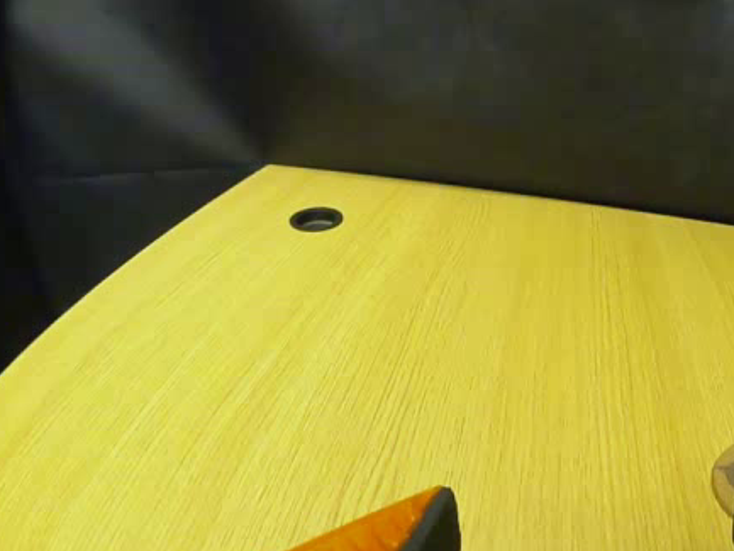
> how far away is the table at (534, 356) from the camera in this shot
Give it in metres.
about 0.376 m
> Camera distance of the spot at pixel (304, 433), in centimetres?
about 32.8 cm
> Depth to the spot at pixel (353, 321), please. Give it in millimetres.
about 426 mm
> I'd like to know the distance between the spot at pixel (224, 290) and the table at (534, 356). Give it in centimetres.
about 26.7 cm
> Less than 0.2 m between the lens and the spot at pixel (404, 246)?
no
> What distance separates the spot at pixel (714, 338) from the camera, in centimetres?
about 36.4 cm
